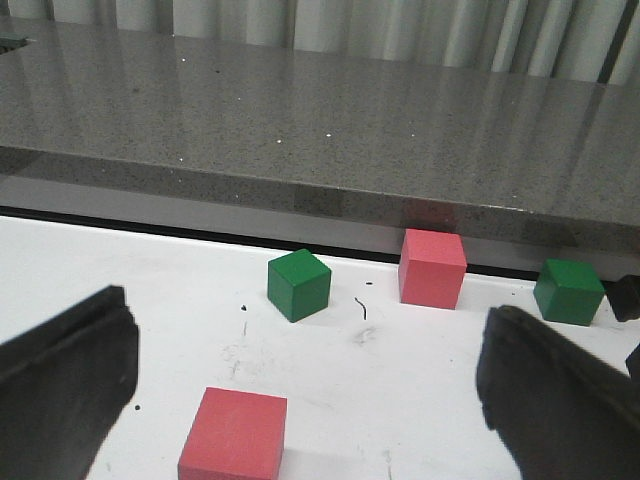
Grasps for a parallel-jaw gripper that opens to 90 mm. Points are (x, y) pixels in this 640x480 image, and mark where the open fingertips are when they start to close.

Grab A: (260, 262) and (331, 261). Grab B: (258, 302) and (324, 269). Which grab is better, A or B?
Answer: B

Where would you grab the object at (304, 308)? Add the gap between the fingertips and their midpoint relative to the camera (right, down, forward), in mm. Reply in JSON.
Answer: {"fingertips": [[259, 289], [336, 288]], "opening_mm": 81, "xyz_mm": [-23, 75, 515]}

